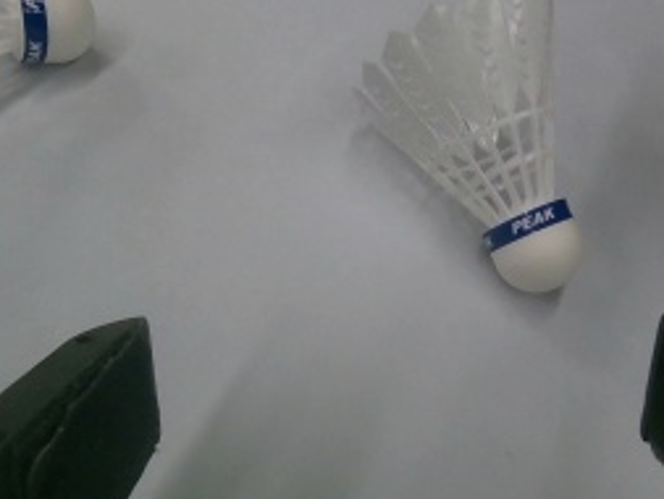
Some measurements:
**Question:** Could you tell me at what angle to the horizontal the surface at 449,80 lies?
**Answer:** About 57 degrees

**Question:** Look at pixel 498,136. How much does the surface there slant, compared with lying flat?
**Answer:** About 49 degrees

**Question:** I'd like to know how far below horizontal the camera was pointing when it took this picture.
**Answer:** About 56 degrees

